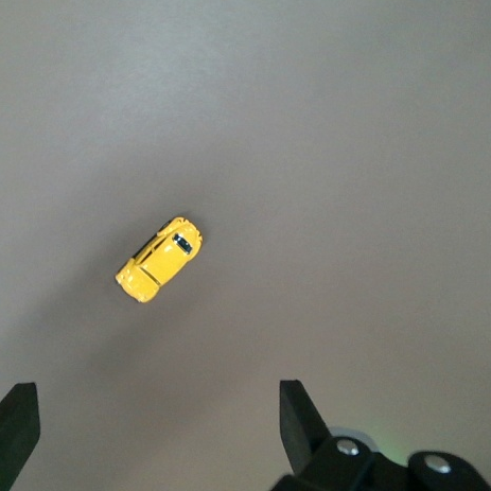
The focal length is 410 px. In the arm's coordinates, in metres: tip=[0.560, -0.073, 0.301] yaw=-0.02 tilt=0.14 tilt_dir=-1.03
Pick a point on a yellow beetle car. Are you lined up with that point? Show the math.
Yellow beetle car: pixel (175, 246)
Spot straight below the gripper: (154, 225)
Offset right in the picture ≈ 0.022 m
Offset up in the picture ≈ -0.019 m
Picture right, in the arm's axes = (cos(yaw), sin(yaw)) = (cos(-0.02), sin(-0.02)) = (1.000, -0.020)
Picture up, in the arm's axes = (-sin(yaw), cos(yaw)) = (0.020, 1.000)
Move = offset right * picture right + offset up * picture up = 0.022 * (1.000, -0.020) + (-0.019) * (0.020, 1.000) = (0.022, -0.019) m
New position = tip + move = (0.560, -0.073) + (0.022, -0.019) = (0.582, -0.092) m
Length of the move = sqrt(0.022^2 + (-0.019)^2) = 0.029 m
Lined up (within 0.02 m)? 0.029 >= 0.02, so no
